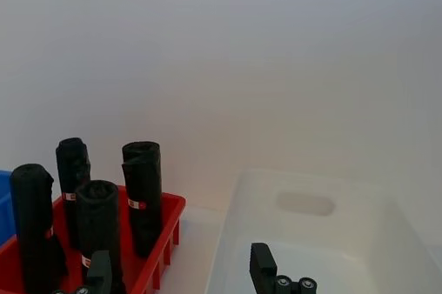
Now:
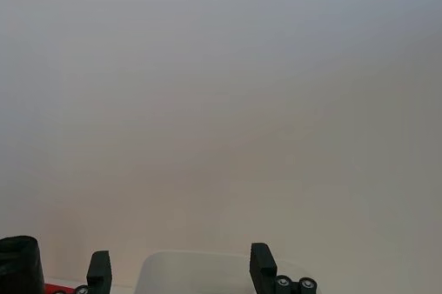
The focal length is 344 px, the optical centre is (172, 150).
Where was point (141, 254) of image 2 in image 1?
[230, 181]
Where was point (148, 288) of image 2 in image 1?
[241, 197]
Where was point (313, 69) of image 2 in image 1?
[405, 8]
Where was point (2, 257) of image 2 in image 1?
[135, 151]
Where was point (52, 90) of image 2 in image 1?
[167, 35]
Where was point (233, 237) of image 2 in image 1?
[315, 169]
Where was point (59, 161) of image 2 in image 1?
[168, 96]
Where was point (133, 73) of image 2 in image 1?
[236, 18]
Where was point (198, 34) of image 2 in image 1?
out of view
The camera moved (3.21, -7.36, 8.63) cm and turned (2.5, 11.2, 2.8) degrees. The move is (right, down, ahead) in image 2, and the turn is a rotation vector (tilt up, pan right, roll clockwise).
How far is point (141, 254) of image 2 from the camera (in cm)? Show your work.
Match in image 1: (230, 181)
Lens distortion: small
Without the rotation = (230, 181) rotated by (-2.5, -11.2, -2.8) degrees = (164, 194)
Disparity in y = 194 − 254 = -60 px
Pixels from centre = 194 − 150 = 44 px
Depth = (focal length × move down − pixels from centre × move ahead) ÷ disparity = (344 × (-7.36) − 44 × 8.63) ÷ (-60) = (-2531.84 − 379.72) ÷ (-60) = -2911.56 ÷ (-60) = 48.5 cm
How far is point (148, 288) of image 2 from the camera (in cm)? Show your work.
Match in image 1: (241, 197)
Lens distortion: small
Without the rotation = (241, 197) rotated by (-2.5, -11.2, -2.8) degrees = (176, 210)
Disparity in y = 210 − 288 = -78 px
Pixels from centre = 210 − 150 = 60 px
Depth = (focal length × move down − pixels from centre × move ahead) ÷ disparity = (344 × (-7.36) − 60 × 8.63) ÷ (-78) = (-2531.84 − 517.8) ÷ (-78) = -3049.64 ÷ (-78) = 39.1 cm
